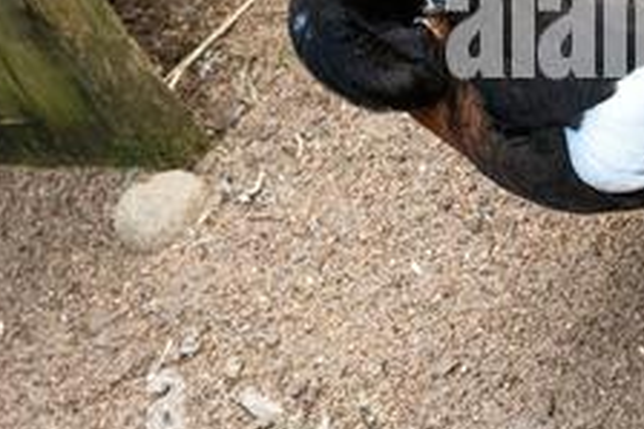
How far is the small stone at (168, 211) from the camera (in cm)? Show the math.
Edge pixels: (112, 209), (206, 209)
True span ≈ 17.6 cm
Span in pixels = 206 - 112 = 94 px
Focal length ≈ 1940 px
Distance from the camera = focal length · true span / span in pixels = 1940 · 17.6 / 94 = 363.2 cm
